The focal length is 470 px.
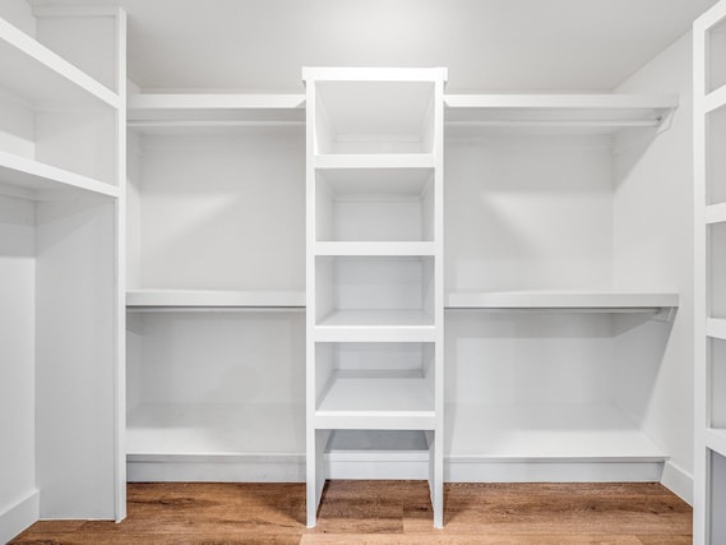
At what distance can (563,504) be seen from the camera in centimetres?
184

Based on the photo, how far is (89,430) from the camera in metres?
1.75

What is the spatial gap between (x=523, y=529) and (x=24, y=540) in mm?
1727

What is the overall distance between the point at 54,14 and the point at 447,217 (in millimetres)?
1845

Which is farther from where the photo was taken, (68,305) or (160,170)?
(160,170)

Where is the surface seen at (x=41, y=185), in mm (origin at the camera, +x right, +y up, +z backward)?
(-1055, 285, -1590)

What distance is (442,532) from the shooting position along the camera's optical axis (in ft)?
5.48

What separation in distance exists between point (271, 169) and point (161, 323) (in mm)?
1003

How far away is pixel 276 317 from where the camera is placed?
2.54 meters

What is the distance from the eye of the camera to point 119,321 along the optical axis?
1755 millimetres

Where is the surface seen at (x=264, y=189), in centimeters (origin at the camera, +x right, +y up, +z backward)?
(-52, 44, -252)

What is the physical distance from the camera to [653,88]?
6.80 ft

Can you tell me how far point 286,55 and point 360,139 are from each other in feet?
1.93

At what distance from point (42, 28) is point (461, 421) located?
7.75 feet

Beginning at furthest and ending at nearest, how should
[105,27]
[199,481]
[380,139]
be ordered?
[380,139]
[199,481]
[105,27]

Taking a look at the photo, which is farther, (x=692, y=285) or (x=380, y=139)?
(x=380, y=139)

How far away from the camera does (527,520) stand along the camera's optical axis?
1737 millimetres

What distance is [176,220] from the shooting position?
2526mm

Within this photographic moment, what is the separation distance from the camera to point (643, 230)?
217 cm

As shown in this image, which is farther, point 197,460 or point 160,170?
point 160,170

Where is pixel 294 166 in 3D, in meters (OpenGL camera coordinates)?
(-0.36, 0.56, -2.51)

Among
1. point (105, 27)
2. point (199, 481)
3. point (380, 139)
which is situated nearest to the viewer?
point (105, 27)

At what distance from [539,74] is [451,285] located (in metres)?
1.11
